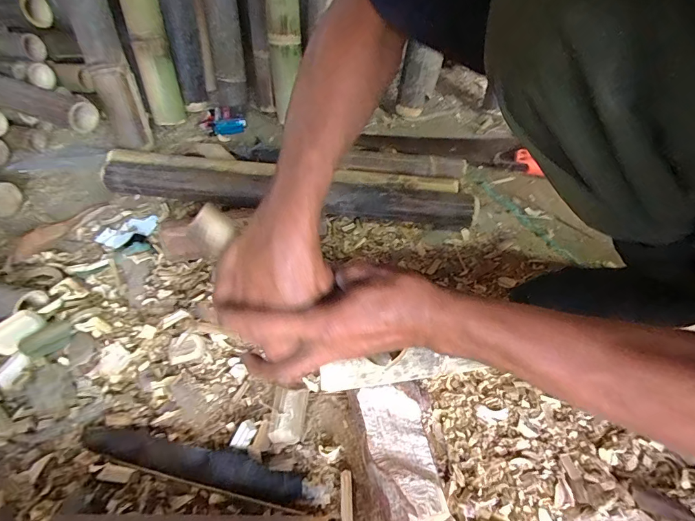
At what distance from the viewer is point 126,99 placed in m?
0.733

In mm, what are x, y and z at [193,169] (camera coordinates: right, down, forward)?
(-278, -166, 689)

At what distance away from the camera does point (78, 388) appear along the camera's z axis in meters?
0.474

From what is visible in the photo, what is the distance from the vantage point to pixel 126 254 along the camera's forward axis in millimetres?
597

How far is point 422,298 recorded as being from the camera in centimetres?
28.9

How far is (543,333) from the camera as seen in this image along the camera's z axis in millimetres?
256

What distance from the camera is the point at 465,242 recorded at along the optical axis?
650 millimetres

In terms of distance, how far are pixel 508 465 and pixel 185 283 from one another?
1.628 ft

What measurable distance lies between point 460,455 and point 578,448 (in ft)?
0.451

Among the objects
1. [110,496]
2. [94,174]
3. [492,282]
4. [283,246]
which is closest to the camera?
[283,246]

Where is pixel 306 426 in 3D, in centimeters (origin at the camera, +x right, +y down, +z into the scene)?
(-4.9, 19.7, 45.4)

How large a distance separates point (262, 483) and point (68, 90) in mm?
885

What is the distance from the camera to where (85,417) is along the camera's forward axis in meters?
0.454

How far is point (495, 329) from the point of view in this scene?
0.874 ft

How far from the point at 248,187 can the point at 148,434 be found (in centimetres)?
39.7

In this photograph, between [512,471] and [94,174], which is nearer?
[512,471]

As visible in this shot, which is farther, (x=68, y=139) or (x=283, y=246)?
(x=68, y=139)

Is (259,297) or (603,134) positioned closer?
(603,134)

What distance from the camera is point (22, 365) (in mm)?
477

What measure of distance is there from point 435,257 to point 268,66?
1.898 feet

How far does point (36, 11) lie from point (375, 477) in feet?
3.094

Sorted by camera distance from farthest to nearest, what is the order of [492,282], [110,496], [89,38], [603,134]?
[89,38], [492,282], [110,496], [603,134]

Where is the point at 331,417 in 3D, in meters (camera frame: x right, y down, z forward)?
(-0.019, 0.193, 0.467)
